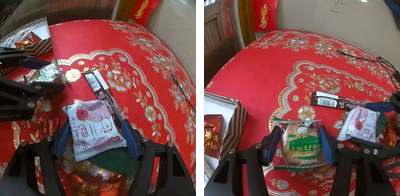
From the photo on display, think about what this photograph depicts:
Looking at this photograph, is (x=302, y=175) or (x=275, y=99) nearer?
(x=302, y=175)

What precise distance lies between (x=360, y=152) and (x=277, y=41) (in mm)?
375

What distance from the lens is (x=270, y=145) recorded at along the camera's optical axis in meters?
0.07

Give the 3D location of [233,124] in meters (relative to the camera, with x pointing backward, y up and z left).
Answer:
(-0.089, -0.032, 0.086)

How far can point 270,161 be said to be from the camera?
63 millimetres

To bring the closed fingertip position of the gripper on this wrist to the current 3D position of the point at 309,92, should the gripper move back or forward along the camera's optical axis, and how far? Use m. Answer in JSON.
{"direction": "forward", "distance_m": 0.038}

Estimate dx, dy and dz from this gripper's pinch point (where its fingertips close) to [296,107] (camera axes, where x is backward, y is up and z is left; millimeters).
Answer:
(-19, 28, 4)

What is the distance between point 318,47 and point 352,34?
0.946ft

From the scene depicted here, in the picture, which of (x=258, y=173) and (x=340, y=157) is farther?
(x=340, y=157)

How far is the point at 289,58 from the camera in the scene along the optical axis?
0.22 meters

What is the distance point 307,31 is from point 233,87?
1.526 feet

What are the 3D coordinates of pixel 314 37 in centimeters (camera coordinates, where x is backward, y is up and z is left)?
(-35.3, 27.9, -6.0)

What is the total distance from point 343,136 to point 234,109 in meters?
0.15

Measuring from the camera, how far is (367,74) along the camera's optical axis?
23.9 centimetres

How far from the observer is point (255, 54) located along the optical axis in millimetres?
229

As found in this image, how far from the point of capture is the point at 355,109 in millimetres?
128

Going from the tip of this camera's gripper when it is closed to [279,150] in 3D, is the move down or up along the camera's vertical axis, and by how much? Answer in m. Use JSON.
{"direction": "down", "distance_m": 0.027}

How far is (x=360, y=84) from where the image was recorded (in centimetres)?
20.2

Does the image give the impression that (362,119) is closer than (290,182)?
No

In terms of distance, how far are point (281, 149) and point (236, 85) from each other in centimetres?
16.2

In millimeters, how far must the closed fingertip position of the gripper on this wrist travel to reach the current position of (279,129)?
34

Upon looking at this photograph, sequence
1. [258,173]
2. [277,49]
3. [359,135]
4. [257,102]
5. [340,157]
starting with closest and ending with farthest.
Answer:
[258,173]
[340,157]
[359,135]
[257,102]
[277,49]

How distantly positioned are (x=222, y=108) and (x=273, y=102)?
4.06 inches

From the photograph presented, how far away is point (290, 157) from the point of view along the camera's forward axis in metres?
0.09

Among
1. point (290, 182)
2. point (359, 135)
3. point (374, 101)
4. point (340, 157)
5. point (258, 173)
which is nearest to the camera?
point (258, 173)

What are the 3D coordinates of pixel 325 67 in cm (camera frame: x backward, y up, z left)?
(-21.8, 7.8, -6.0)

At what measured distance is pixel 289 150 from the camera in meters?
0.09
